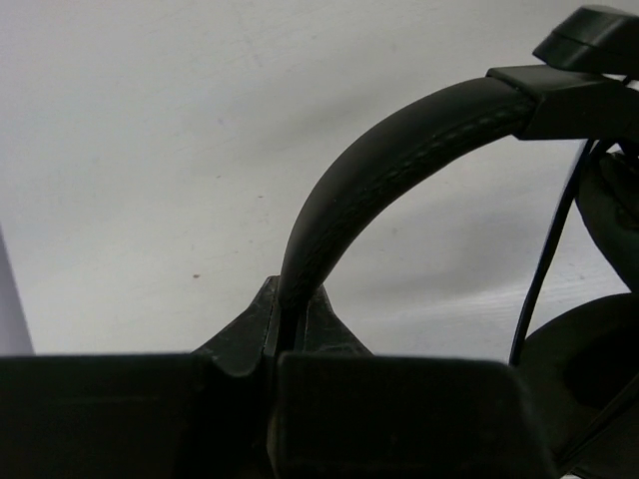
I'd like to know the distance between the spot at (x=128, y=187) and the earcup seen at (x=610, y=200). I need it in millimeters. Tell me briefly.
Straight line: 408 mm.
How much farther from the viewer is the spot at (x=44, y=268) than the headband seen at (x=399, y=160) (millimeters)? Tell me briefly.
About 360 mm further away.
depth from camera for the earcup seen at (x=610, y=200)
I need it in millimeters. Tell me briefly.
About 111 mm from the camera.
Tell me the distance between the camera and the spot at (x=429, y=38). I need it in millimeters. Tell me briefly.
About 309 mm from the camera.
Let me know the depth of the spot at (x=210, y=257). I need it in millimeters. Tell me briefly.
Depth: 387 mm.
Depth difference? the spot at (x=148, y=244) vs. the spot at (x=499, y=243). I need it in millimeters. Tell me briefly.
Roughly 97 mm.
